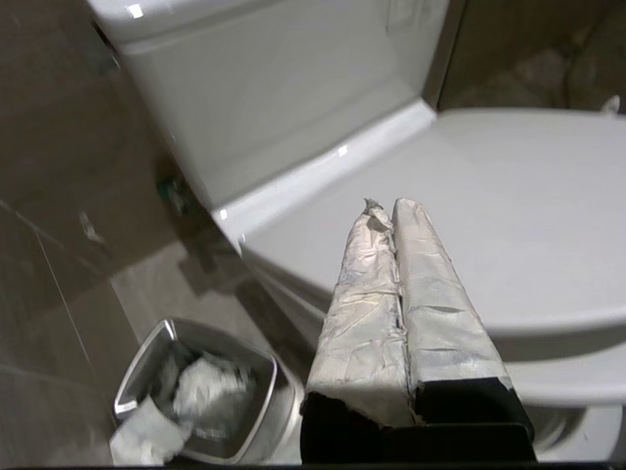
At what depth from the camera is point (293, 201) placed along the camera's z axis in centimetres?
63.4

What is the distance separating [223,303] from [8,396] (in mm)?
579

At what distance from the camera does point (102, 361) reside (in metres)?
0.78

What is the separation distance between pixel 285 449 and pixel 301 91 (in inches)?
27.82

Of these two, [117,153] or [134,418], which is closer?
[134,418]

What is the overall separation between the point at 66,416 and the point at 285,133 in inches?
18.37

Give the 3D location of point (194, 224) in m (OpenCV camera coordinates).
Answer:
(-0.297, -0.026, 1.097)

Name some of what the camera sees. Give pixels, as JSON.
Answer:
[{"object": "lid", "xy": [551, 215]}]

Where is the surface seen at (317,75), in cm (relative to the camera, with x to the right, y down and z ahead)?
(0.7, -19.5, 52.2)

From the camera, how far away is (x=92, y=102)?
68.2 centimetres

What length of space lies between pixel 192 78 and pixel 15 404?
1.314ft

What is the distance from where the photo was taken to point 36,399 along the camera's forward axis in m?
0.53

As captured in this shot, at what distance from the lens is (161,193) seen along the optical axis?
0.92 metres

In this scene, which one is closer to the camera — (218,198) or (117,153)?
(218,198)

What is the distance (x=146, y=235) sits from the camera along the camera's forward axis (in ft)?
3.32

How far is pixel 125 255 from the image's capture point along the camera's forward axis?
101.9cm

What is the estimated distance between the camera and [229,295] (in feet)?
3.46

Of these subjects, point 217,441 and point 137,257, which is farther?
point 137,257
